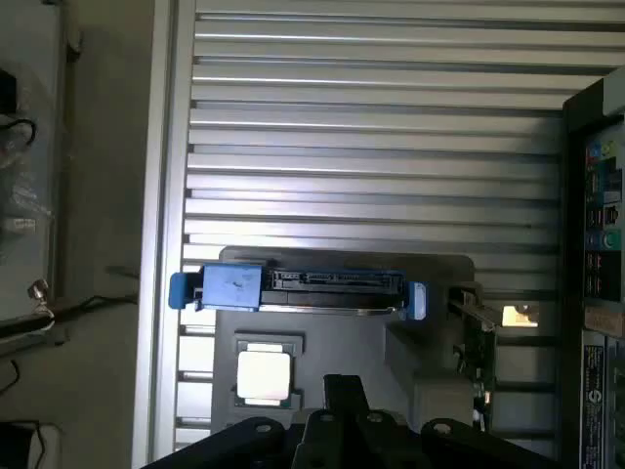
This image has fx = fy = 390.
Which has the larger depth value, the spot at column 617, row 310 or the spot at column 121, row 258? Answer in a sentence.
The spot at column 121, row 258 is deeper.
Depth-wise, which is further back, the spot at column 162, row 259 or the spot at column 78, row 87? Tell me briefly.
the spot at column 78, row 87
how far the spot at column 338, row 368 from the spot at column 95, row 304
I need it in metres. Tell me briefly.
About 1.122 metres, straight-line.
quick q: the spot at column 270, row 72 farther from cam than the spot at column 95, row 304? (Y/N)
N.
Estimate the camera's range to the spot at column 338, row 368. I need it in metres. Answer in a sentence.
The spot at column 338, row 368 sits about 0.324 metres away.
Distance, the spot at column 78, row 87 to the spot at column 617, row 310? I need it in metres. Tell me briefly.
Somewhere around 1.470 metres.
